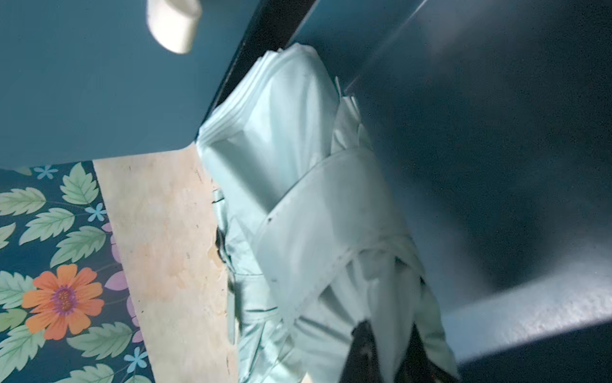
Q1. depth of the point at (264, 99)
No need to be exact.
A1. Approximately 13 cm.

Q2. depth of the point at (512, 294)
No need to be exact.
A2. Approximately 14 cm.

Q3. depth of the point at (422, 336)
No need to be exact.
A3. Approximately 9 cm.

Q4. depth of the point at (516, 241)
No need to be exact.
A4. Approximately 14 cm.

Q5. depth of the point at (405, 11)
No need to be exact.
A5. Approximately 15 cm.

Q6. depth of the point at (547, 277)
No need to be exact.
A6. Approximately 13 cm.

